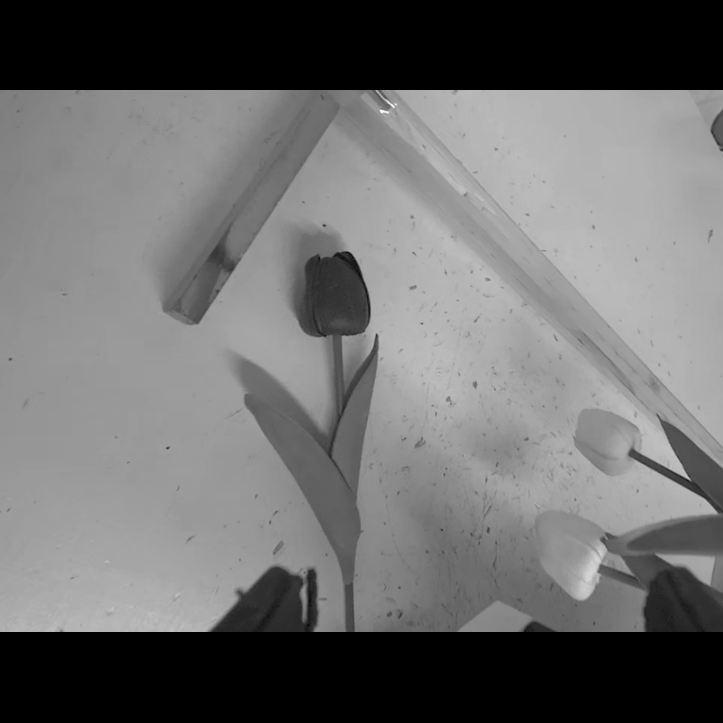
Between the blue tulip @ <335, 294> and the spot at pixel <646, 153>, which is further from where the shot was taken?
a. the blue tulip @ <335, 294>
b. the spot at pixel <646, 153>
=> b
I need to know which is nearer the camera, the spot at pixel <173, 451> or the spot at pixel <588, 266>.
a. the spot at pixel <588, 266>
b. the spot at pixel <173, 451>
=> b
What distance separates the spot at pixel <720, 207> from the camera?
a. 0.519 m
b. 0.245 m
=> a
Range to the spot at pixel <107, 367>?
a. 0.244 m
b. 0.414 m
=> a
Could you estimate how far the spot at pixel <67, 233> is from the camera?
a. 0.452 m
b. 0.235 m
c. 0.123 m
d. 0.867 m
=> b
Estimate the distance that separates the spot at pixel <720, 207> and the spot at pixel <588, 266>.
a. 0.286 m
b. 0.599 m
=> a
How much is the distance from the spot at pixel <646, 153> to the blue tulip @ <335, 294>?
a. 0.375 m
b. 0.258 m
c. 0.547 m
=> a
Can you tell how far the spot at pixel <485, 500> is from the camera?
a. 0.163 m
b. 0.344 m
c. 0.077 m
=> b
